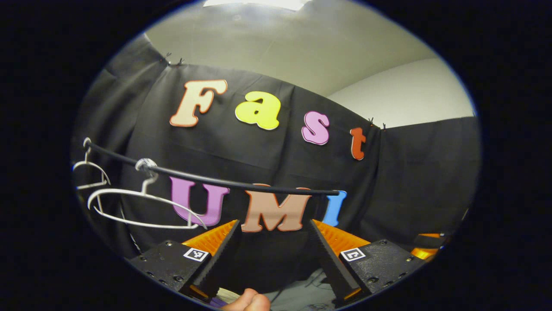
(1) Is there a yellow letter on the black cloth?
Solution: Yes, there is.
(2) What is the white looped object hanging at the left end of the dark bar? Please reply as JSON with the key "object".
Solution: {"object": "clothes hanger"}
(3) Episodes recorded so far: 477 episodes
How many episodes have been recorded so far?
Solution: 477 episodes
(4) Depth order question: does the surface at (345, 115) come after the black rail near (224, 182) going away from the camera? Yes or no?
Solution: Yes
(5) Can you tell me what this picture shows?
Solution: A fisheye view past two gripper fingers shows colourful letters on a black cloth backdrop, with white hangers on a dark bar in front of it.
